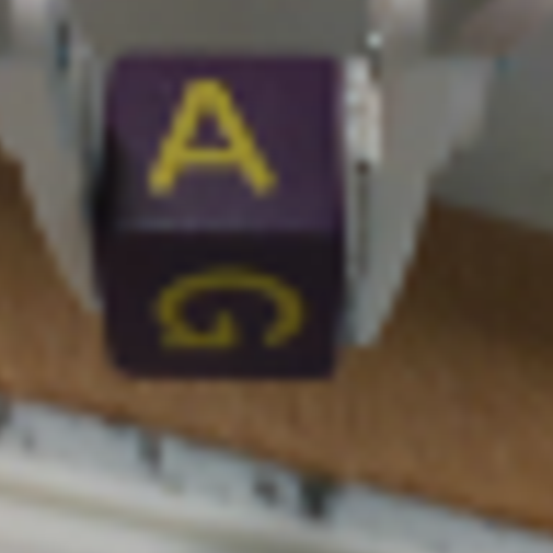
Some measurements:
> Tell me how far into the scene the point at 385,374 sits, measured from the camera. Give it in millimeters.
276 mm
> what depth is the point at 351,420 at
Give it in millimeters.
253 mm
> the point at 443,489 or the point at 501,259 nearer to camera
The point at 443,489
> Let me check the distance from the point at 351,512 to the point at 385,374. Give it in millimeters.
48 mm
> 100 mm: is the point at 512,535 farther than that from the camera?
Yep
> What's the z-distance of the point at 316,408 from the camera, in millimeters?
253 mm
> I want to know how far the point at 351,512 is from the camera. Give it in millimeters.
236 mm
